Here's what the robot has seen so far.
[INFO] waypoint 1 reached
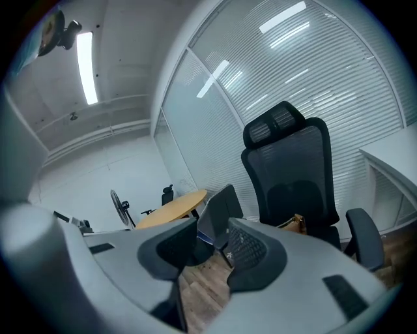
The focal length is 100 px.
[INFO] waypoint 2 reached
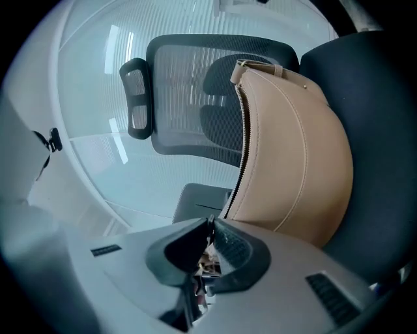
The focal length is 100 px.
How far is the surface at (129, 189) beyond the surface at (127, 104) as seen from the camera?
Roughly 21.4 inches farther from the camera.
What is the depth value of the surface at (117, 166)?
Maybe 28.8 inches.
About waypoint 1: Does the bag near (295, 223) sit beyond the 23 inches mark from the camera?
no
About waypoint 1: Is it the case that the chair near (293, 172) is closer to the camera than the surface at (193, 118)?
yes
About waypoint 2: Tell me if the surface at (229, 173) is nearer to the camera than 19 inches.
no
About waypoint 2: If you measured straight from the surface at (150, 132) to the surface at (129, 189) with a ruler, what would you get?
Around 35.0 inches, point to point.
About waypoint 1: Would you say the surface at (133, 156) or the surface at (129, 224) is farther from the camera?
That's the surface at (133, 156).
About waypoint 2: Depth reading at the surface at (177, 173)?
The surface at (177, 173) sits about 29.0 inches away.
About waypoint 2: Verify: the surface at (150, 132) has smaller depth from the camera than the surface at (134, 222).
yes
